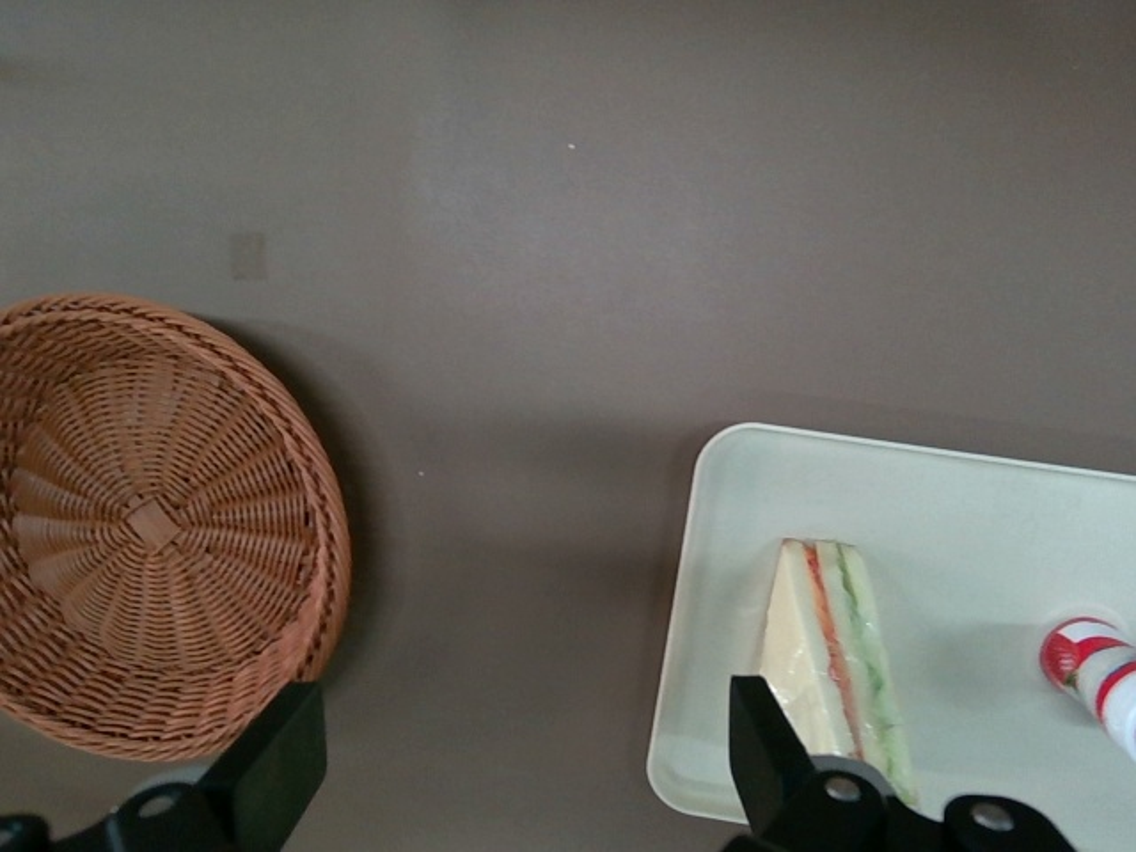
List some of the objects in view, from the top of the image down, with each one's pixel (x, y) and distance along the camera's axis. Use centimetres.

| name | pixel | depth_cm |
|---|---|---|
| brown wicker basket | [174, 552] | 45.4 |
| white plastic tray | [971, 560] | 41.9 |
| wrapped sandwich | [824, 657] | 37.9 |
| red and white bottle | [1092, 661] | 38.4 |

